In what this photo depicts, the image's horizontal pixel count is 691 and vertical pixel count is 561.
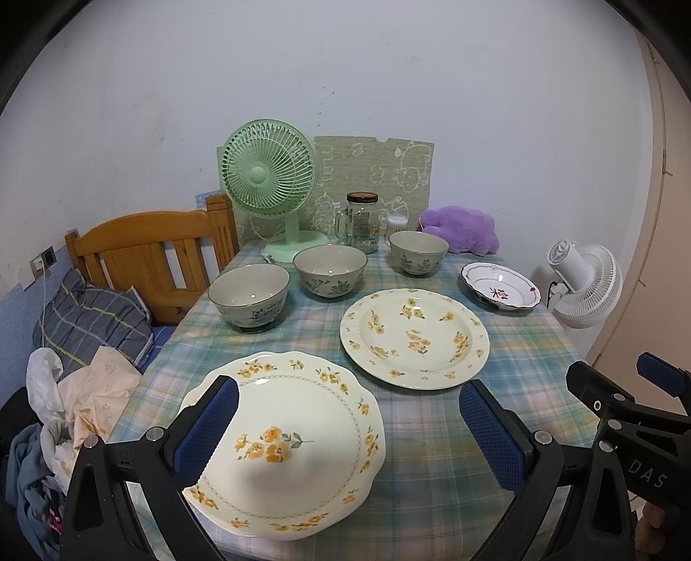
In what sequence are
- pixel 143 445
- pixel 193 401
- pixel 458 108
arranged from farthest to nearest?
1. pixel 458 108
2. pixel 193 401
3. pixel 143 445

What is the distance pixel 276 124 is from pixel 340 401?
0.47 meters

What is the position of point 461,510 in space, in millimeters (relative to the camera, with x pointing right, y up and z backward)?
(105, -196, -173)

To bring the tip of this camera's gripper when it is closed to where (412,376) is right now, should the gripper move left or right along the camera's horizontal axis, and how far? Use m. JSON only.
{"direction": "right", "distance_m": 0.072}

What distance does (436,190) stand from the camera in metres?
0.66

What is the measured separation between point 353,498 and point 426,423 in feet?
0.42

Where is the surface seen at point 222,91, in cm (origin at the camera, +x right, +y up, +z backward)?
(-34.6, 57.5, -49.4)

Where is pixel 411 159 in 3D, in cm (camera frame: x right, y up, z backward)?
(16.6, 37.3, -61.6)

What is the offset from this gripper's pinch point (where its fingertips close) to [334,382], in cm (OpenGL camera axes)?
(-1.6, -5.6, -15.4)

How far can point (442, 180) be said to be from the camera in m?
0.64

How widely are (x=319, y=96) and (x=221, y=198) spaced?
38.3 cm

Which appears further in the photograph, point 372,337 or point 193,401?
point 372,337

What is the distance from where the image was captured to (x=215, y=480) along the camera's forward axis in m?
0.19

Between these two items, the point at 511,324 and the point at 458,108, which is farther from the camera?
the point at 458,108

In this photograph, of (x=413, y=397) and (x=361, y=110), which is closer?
(x=413, y=397)

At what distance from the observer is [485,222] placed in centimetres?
62.7

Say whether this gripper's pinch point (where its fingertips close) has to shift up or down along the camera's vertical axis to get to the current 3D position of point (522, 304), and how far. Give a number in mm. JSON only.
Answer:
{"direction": "up", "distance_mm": 27}

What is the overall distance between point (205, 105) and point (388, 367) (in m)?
0.80

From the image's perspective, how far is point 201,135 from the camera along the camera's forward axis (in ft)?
1.85

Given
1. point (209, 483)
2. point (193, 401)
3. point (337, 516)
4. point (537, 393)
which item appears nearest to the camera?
point (337, 516)

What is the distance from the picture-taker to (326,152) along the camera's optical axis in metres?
0.61

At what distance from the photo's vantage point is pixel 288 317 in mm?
422

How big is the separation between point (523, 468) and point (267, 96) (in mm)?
792

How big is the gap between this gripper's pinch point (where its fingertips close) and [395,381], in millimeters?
162

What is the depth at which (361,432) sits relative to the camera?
23.5 centimetres

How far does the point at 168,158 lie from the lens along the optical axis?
0.59m

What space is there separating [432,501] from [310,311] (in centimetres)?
33.3
